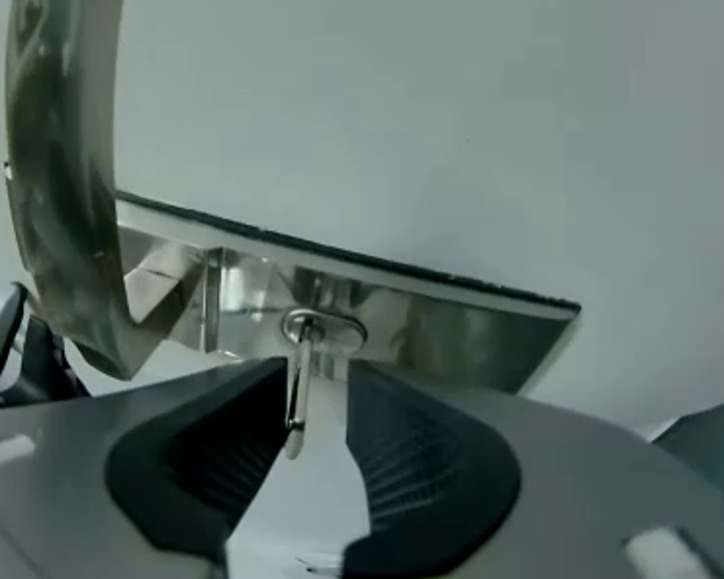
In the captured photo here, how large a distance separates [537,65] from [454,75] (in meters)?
0.036

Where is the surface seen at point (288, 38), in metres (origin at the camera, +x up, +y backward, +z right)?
(0.094, -0.083, -0.025)

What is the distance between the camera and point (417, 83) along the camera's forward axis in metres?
0.094

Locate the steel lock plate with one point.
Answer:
[441, 325]

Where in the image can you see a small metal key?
(298,392)

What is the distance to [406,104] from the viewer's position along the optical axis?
0.323ft

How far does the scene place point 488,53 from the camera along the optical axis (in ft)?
0.289

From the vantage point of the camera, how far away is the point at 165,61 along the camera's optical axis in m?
0.082

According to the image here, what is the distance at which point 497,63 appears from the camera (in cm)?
9.0

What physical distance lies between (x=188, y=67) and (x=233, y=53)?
0.022 meters

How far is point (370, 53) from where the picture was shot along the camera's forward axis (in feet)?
0.288

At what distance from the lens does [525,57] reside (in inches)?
3.47

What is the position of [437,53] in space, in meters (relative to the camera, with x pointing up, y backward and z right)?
(0.086, -0.088, 0.032)

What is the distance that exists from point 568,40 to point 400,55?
0.243 feet

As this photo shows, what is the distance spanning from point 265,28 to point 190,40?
3.3cm

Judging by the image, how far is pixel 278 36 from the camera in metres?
0.082
